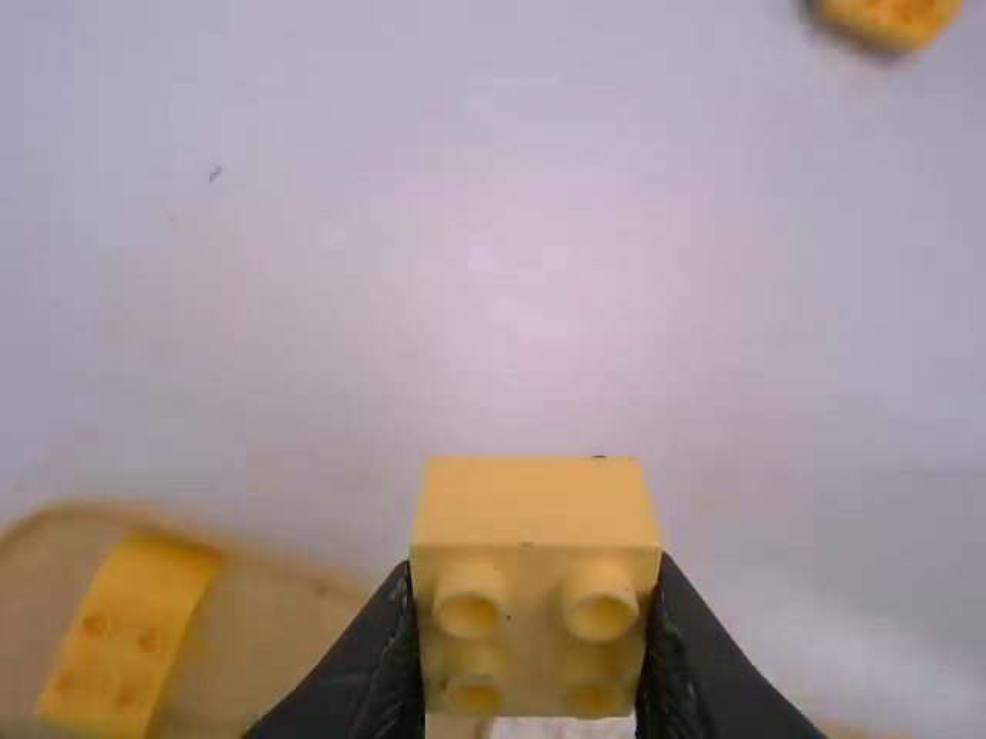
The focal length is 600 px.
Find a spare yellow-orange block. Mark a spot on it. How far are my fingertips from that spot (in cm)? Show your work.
Where the fingertips would meet: pixel (509, 593), depth ≈ 9.5 cm
Spare yellow-orange block: pixel (124, 639), depth ≈ 18.3 cm
Ahead = object depth − fingertip depth = 18.3 − 9.5 = 8.8 cm
Right of the fingertips ≈ -11.8 cm
Down from the fingertips ≈ 4.7 cm
Distance = √(ahead² + right² + down²) = √(8.8² + (-11.8)² + 4.7²) = 15.5 cm
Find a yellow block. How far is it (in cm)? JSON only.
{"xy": [535, 501], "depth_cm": 8.8}
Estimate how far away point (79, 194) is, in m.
0.21
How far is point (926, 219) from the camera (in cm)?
27.7
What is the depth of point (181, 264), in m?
0.22
